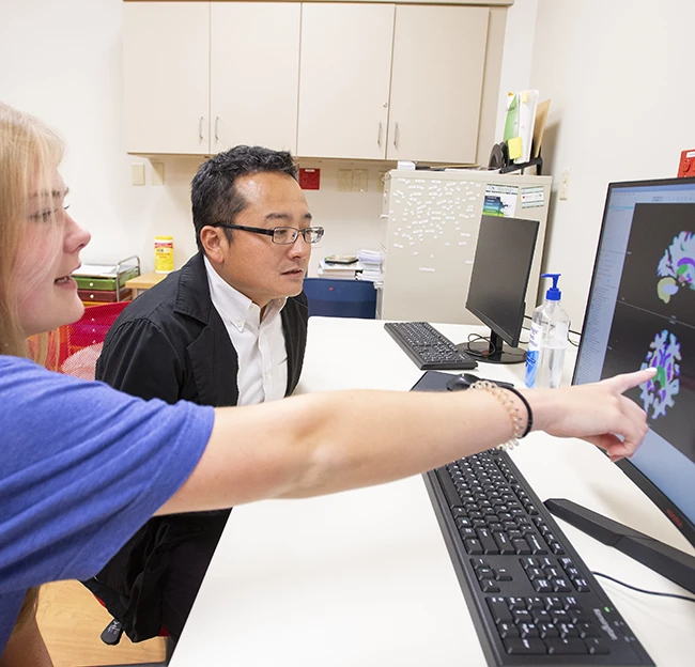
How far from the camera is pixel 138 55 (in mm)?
2904

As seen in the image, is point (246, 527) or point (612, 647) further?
point (246, 527)

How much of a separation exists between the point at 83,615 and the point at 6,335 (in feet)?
4.34

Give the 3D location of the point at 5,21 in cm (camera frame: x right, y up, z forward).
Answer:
(-203, 185, 321)

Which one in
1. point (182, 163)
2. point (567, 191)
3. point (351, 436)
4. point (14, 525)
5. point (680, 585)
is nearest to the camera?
point (14, 525)

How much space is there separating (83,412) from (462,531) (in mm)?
509

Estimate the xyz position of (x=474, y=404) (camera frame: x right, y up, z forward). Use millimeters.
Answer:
(141, -79, 603)

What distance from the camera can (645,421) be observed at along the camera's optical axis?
706 millimetres

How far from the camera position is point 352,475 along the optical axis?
0.55m

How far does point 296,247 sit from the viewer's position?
1.41 metres

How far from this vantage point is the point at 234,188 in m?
1.36

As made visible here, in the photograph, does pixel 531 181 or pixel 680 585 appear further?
pixel 531 181

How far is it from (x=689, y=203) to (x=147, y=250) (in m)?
3.31

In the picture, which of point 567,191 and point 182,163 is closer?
point 567,191

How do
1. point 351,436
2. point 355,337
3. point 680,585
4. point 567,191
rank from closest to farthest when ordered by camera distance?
point 351,436
point 680,585
point 355,337
point 567,191

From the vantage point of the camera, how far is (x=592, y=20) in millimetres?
2080

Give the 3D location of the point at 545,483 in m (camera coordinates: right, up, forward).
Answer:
(0.34, -0.26, 0.93)

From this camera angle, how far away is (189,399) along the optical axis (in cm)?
120

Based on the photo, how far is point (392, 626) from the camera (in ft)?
1.97

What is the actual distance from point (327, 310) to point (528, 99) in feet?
4.47

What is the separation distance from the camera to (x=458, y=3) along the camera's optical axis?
2830mm

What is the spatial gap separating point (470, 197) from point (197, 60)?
67.2 inches

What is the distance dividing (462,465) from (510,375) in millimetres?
665
